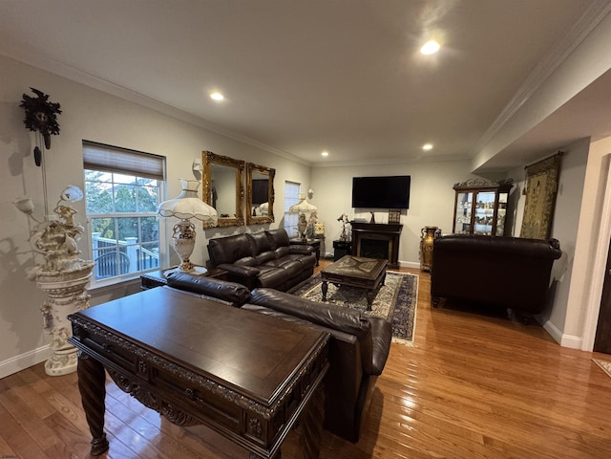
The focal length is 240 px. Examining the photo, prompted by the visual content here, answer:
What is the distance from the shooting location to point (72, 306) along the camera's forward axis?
6.92 feet

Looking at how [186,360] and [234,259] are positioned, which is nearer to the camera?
[186,360]

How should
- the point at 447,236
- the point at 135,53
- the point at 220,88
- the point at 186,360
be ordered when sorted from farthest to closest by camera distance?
the point at 447,236, the point at 220,88, the point at 135,53, the point at 186,360

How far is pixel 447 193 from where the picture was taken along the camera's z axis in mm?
5555

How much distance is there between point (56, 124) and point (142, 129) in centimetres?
82

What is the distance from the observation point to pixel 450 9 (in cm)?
143

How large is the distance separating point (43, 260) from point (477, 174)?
7.07 metres

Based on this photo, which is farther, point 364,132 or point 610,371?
point 364,132

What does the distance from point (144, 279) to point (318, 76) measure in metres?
2.83

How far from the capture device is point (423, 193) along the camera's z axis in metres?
5.76

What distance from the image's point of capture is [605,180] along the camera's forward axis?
235 centimetres

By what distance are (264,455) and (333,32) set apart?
90.6 inches

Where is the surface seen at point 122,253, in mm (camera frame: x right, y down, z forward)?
(-2161, 288, 2844)

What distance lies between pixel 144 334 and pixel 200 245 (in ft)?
8.96

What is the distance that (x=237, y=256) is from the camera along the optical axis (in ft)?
12.6

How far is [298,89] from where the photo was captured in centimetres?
252

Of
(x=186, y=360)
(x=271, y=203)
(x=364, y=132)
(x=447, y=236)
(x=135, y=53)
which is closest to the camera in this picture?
(x=186, y=360)

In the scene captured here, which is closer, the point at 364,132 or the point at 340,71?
the point at 340,71

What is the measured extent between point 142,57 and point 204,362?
8.10 ft

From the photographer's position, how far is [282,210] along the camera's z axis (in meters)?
5.68

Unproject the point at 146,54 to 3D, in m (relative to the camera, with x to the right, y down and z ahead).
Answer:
(-1.32, -1.45, 2.00)

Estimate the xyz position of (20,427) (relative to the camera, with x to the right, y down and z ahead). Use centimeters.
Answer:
(-186, 129, 157)

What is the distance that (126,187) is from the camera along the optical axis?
2.85m
